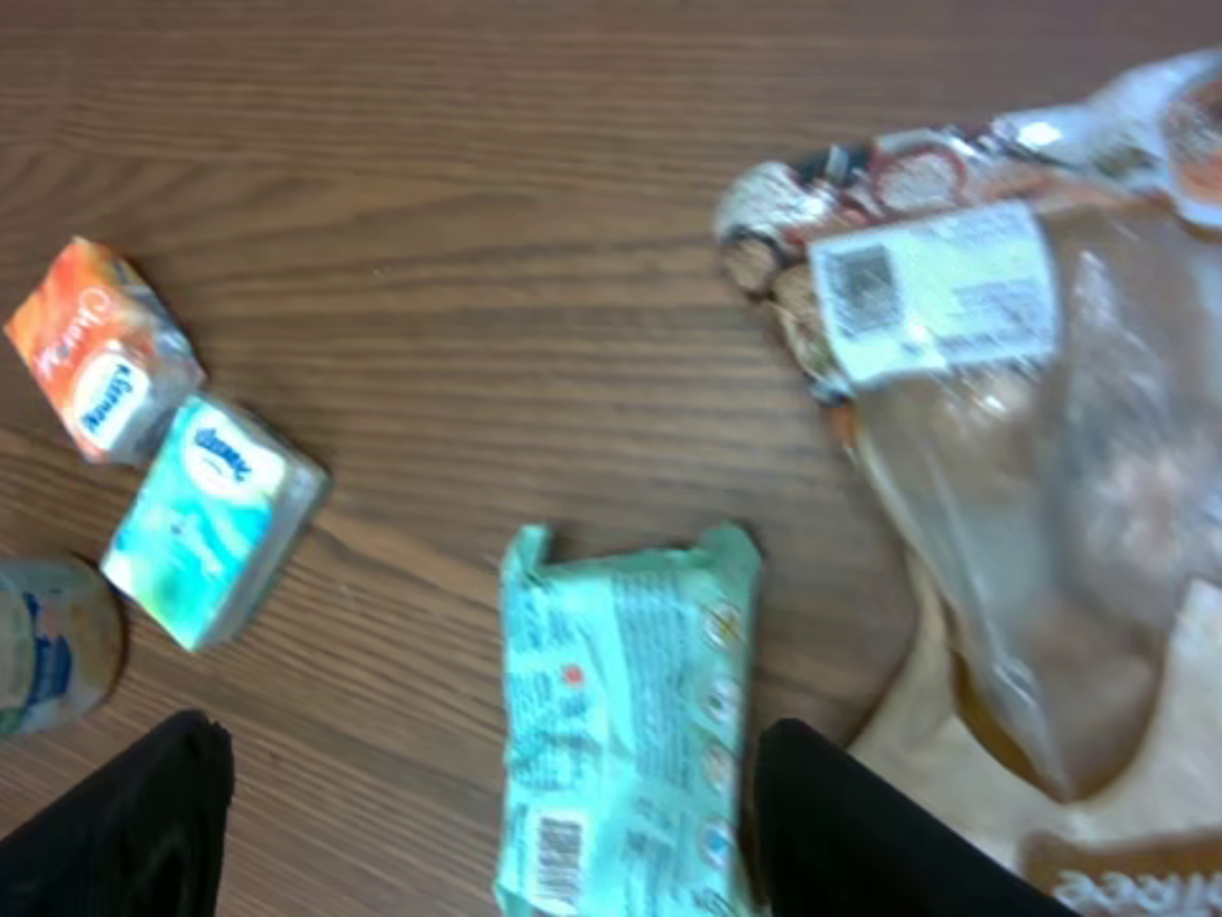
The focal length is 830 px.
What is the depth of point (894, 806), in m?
0.070
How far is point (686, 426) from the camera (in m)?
0.250
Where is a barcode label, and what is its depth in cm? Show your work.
Location: (938, 301)
Edges: (923, 221), (951, 369)
Size in pixels = √((951 − 923)² + (369 − 221)²) = 151 px
True size ≈ 3.6 cm
Distance from the camera = focal length × true size ÷ size in pixels = 830 × 3.6 ÷ 151 = 19.8 cm
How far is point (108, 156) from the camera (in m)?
0.349
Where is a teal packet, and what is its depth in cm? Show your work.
Location: (627, 625)
Edges: (511, 718), (745, 723)
Size in pixels = √((745 − 511)² + (723 − 718)²) = 234 px
True size ≈ 6.7 cm
Distance from the camera = focal length × true size ÷ size in pixels = 830 × 6.7 ÷ 234 = 23.8 cm
